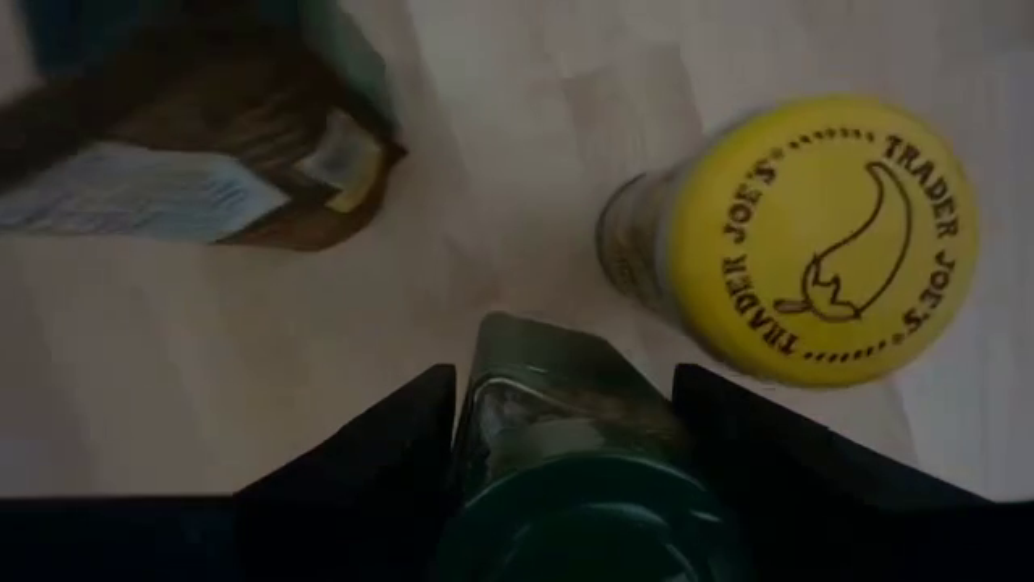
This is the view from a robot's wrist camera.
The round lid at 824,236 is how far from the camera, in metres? 0.081 metres
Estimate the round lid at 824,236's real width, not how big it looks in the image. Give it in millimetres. 48 millimetres
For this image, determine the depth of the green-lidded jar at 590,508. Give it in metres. 0.066 metres
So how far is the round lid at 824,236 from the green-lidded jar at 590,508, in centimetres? 5.5 centimetres
